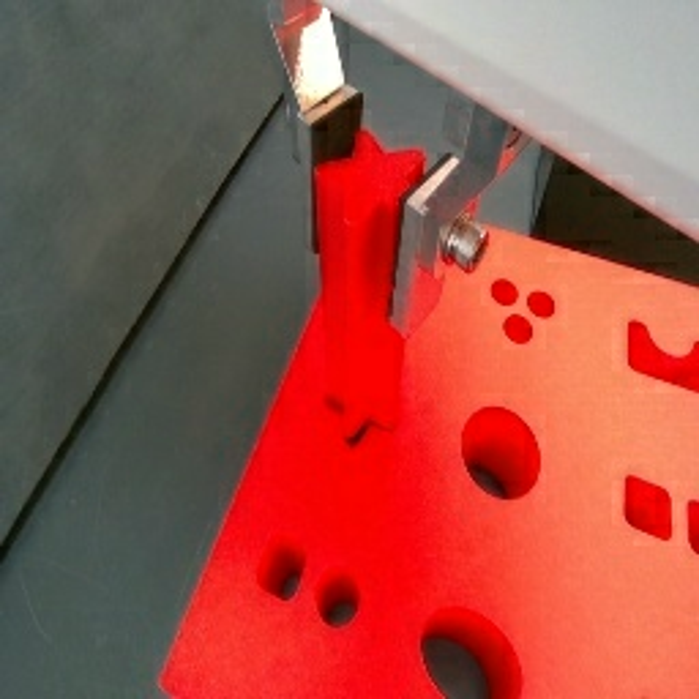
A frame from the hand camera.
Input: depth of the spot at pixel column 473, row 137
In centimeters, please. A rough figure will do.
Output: Close to 10 cm.
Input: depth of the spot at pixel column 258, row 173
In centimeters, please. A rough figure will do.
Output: Close to 37 cm.
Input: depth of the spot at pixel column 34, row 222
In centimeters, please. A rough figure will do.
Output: Close to 26 cm.
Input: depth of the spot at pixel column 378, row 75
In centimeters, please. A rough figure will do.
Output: Close to 43 cm.
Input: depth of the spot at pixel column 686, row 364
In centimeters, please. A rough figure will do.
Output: Close to 21 cm.
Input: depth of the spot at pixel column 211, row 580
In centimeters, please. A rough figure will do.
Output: Close to 17 cm.
